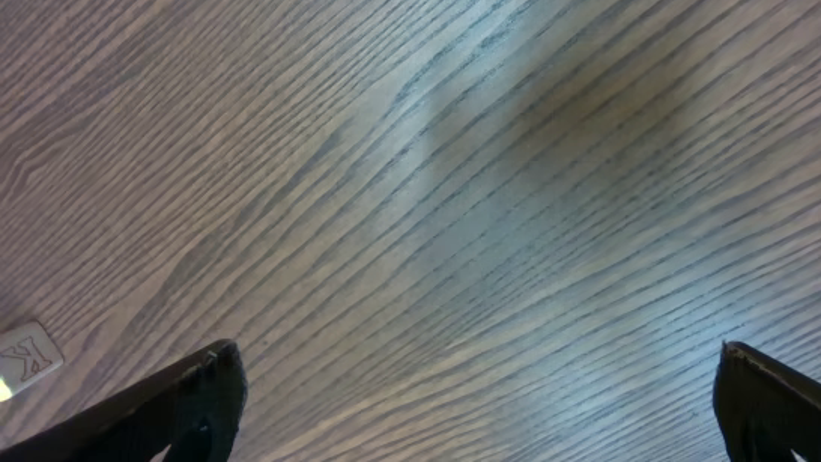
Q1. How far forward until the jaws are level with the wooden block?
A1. roughly 13.4 centimetres

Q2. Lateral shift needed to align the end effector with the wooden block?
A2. 25.0 centimetres to the left

